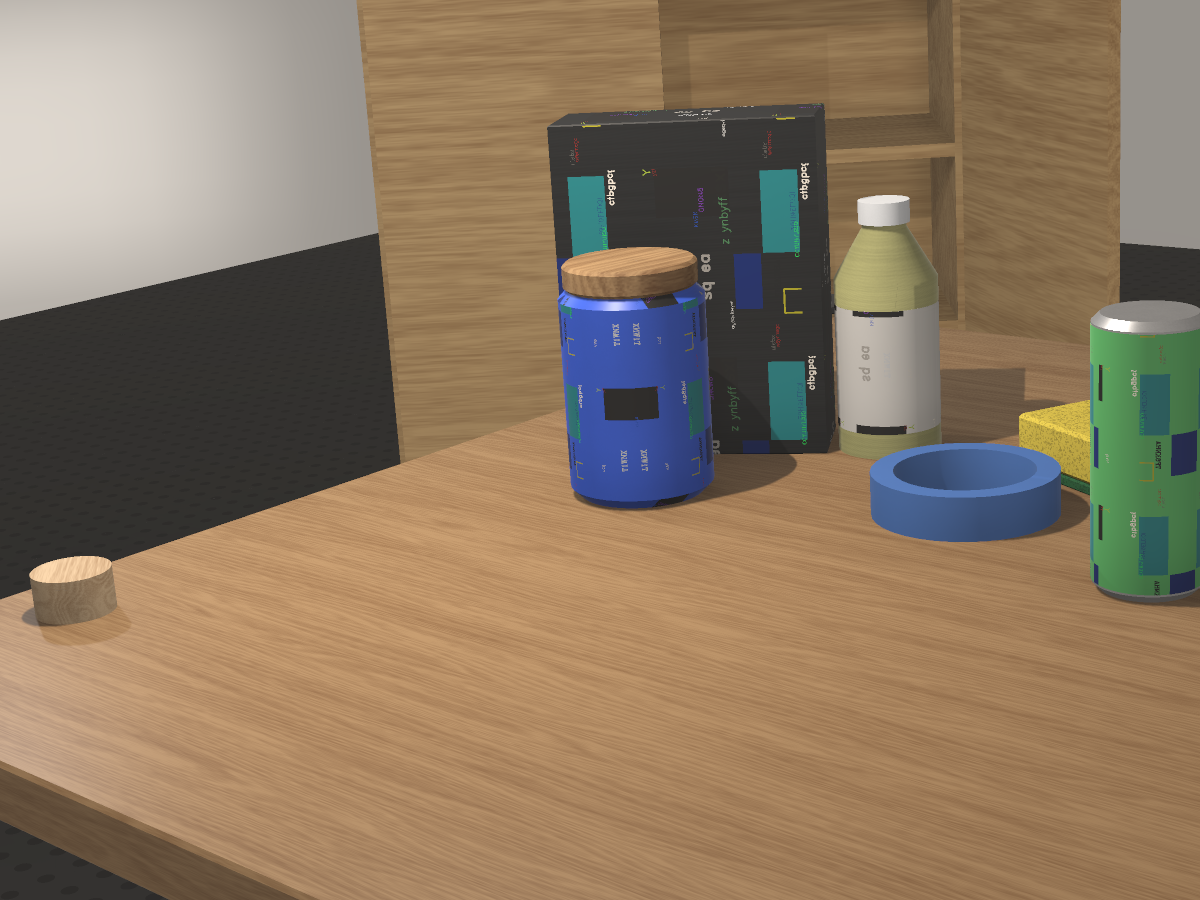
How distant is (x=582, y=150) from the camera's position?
121.3 centimetres

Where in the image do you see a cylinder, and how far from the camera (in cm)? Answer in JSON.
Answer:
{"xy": [73, 590], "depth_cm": 103.1}

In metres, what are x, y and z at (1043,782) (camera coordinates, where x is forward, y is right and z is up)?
(0.793, 0.169, -0.127)

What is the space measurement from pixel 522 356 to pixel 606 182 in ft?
3.96

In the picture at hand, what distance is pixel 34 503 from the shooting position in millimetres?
4157

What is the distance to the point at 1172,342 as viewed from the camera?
0.93m

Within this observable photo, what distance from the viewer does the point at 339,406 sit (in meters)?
4.75

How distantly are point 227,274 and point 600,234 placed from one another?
17.567ft

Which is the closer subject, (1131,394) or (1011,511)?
(1131,394)

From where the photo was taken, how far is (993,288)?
2310 mm

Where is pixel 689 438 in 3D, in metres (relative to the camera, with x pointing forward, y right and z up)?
(1.151, 0.050, 0.006)

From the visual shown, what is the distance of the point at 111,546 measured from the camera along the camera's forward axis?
3.85 metres

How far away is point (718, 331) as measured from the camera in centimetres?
122.8

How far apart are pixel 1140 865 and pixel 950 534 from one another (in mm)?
357

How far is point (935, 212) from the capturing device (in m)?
2.59

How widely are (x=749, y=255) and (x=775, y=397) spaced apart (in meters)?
0.09

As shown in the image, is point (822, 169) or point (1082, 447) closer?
point (1082, 447)

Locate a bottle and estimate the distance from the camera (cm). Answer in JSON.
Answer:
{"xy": [886, 336], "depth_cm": 119.6}
